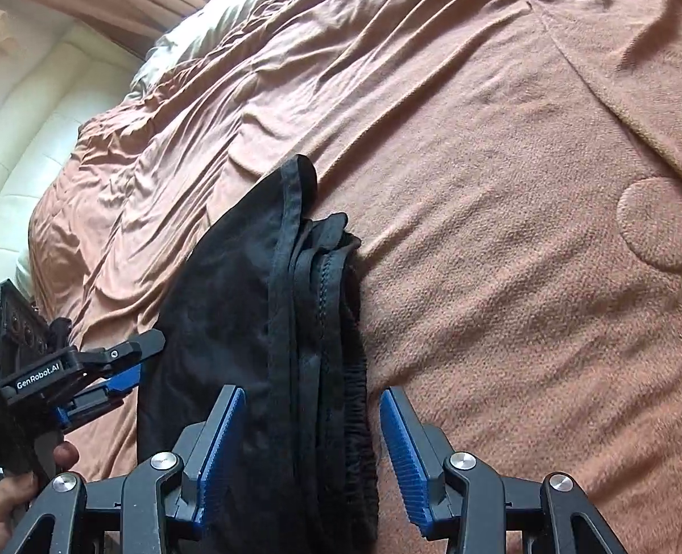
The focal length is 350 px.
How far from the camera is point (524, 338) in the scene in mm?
150

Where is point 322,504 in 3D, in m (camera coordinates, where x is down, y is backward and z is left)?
(0.100, -0.137, 0.007)

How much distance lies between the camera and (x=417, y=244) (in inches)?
8.12

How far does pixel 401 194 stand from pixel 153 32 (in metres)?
1.609

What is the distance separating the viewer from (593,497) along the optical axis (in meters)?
0.099

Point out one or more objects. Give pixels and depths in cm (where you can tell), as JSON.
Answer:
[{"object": "brown blanket", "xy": [543, 206], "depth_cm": 16.8}, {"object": "pants", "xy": [259, 320]}]

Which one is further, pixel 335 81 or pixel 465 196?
pixel 335 81

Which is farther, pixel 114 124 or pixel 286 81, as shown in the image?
pixel 114 124

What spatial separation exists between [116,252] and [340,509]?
659 mm

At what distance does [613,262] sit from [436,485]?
137 millimetres

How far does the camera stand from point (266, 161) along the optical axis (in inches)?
14.21

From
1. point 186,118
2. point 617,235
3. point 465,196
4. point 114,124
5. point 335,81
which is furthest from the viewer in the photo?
point 114,124

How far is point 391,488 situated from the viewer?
0.152 m

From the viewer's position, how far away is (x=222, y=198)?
0.395 metres

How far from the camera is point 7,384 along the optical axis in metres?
0.105

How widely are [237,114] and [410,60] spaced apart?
29.9 cm

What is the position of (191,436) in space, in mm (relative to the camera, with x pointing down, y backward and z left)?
(43, -85, 40)

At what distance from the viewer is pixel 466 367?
0.528 feet
